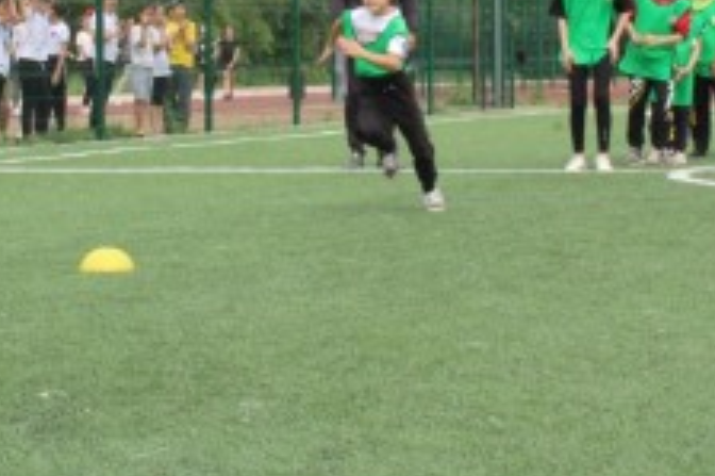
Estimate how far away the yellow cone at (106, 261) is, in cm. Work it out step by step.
Opposite edges: (79, 264), (135, 264)
Actual size ~ 24.2 cm
Apparent size = 135 - 79 = 56 px
Focal length ~ 1890 px
Distance = focal length * actual size / apparent size = 1890 * 24.2 / 56 = 816.8 cm
